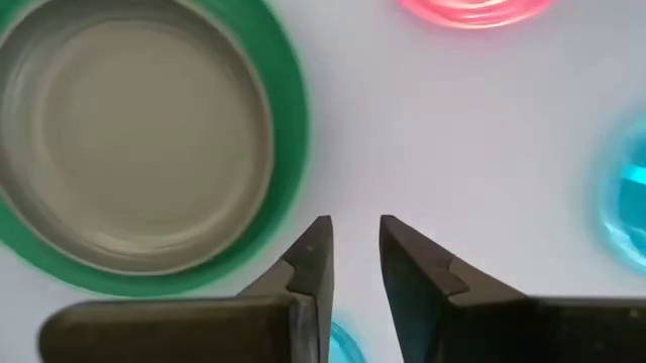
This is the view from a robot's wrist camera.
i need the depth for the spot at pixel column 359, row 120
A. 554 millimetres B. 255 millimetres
B.
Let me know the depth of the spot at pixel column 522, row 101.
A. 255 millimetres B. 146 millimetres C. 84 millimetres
A.
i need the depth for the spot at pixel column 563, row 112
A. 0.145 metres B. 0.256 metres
B.
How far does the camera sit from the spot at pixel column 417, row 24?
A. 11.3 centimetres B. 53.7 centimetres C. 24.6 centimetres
C.
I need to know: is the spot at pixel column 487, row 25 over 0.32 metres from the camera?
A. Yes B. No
B.
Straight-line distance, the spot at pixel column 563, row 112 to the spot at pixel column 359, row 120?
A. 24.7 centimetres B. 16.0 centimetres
B.
